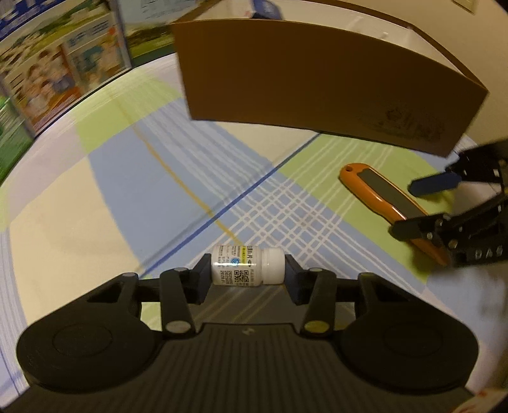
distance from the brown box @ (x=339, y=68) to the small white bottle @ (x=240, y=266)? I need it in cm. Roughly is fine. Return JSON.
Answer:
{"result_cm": 18}
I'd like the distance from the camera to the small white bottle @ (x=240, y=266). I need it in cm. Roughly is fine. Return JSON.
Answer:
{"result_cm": 13}
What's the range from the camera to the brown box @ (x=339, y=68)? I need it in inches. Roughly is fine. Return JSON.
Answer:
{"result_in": 7}
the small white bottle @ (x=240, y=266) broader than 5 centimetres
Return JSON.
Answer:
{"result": false}
